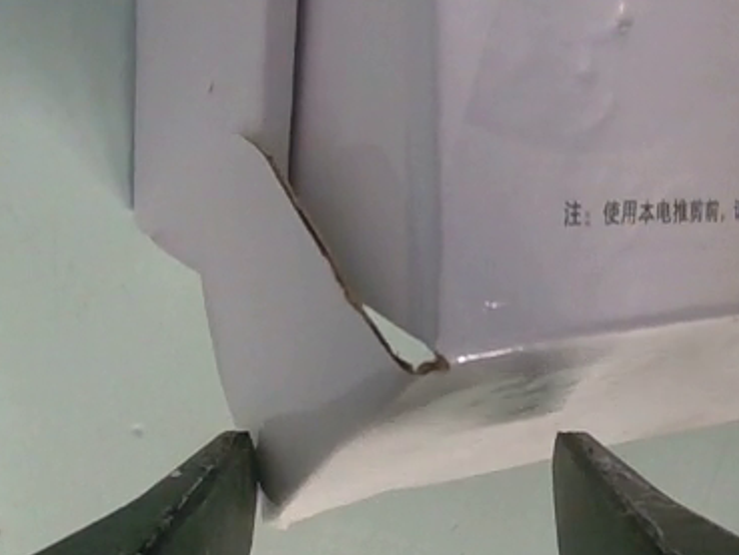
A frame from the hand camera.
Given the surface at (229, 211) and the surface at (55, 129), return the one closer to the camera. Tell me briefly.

Should be the surface at (229, 211).

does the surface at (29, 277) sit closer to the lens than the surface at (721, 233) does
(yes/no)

No

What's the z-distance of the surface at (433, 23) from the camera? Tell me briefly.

Roughly 11.1 cm from the viewpoint.

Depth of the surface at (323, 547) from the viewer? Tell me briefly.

It's 24.5 cm away.

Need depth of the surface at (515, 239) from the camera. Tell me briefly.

The surface at (515, 239) sits about 11.7 cm away.

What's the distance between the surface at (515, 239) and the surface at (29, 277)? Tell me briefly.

The distance is about 11.0 cm.

